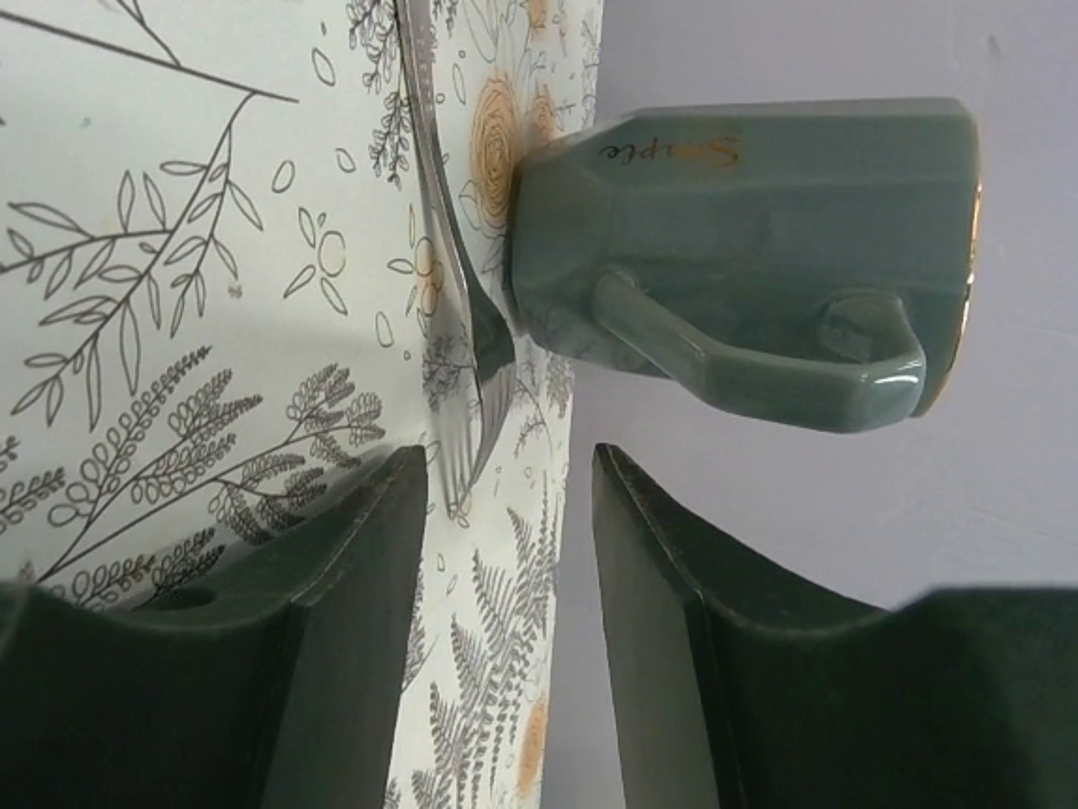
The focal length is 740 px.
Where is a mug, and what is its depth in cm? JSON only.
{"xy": [769, 256], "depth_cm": 17.1}
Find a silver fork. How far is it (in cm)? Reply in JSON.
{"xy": [498, 348], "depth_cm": 18.1}
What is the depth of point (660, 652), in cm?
8.2
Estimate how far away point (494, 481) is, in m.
0.220
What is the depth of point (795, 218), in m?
0.169
